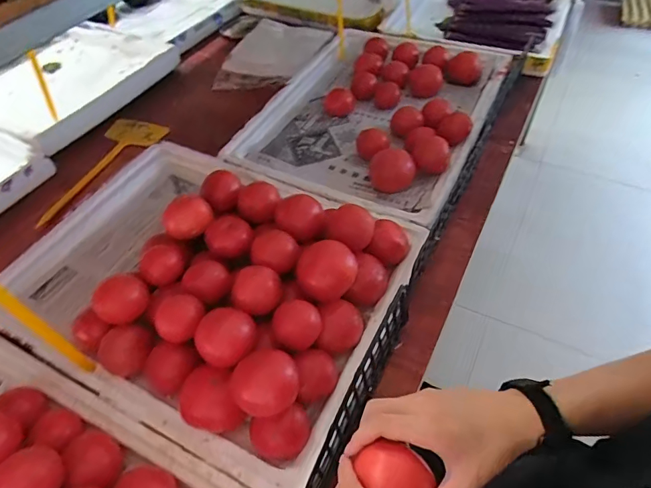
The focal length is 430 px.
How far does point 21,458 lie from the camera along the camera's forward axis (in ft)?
1.521

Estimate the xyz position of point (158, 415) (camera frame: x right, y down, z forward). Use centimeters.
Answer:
(-21.6, 22.1, 56.1)

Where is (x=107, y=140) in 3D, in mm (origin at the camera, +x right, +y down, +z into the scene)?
(-491, -233, 976)

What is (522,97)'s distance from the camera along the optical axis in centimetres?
113.2

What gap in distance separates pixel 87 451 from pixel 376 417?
1.220ft

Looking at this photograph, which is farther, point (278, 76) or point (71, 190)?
point (278, 76)

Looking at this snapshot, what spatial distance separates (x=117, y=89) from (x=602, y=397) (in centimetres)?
106.1

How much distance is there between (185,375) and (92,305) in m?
0.159

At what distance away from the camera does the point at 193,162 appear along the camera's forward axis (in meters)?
0.875

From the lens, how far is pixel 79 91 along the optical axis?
1061 millimetres

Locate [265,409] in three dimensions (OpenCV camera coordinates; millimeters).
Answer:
(-69, 191, 501)

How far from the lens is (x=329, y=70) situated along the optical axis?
1.123m

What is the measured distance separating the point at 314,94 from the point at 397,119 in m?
0.265

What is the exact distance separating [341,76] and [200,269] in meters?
0.760

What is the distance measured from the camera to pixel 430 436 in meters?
0.377

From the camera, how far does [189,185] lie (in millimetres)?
858

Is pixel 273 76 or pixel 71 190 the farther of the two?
pixel 273 76

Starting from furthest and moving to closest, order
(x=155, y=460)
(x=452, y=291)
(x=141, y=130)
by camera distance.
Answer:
(x=141, y=130) > (x=452, y=291) > (x=155, y=460)

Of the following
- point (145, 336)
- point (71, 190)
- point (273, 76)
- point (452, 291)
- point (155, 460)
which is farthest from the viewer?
point (273, 76)

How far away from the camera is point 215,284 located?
61.8 cm

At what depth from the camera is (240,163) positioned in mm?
857

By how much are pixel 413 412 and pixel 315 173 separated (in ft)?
1.899
